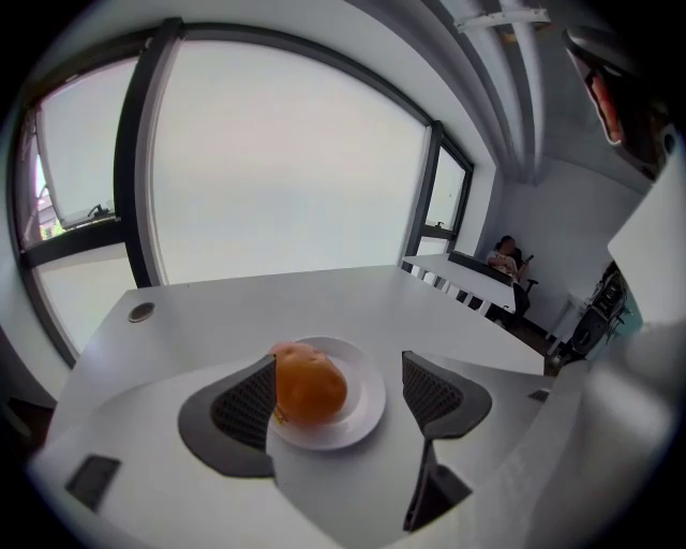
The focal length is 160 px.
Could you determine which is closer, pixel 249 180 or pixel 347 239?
pixel 249 180

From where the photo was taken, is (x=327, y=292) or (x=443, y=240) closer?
(x=327, y=292)

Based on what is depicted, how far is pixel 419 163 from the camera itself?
1.047m

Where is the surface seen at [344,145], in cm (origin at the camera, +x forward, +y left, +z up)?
(72.0, -1.1, 68.8)

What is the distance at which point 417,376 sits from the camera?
70mm

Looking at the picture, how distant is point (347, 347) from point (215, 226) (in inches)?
28.57

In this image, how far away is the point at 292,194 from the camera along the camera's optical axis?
0.706 meters

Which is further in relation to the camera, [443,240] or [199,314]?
[443,240]

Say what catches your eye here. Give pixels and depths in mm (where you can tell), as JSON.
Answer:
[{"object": "orange food", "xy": [310, 389]}, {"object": "plate", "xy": [363, 405], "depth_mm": 163}]

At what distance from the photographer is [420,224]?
1.194 metres

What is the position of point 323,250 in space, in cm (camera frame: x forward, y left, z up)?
(93.1, 11.3, 14.6)

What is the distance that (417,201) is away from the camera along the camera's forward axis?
1167mm

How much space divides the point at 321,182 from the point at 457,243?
1.779m

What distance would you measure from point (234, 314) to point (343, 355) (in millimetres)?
231

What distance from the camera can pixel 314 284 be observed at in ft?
1.453

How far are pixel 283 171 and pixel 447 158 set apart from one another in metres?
1.458

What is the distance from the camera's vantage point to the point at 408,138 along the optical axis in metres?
0.899

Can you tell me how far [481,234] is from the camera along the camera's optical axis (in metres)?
1.469
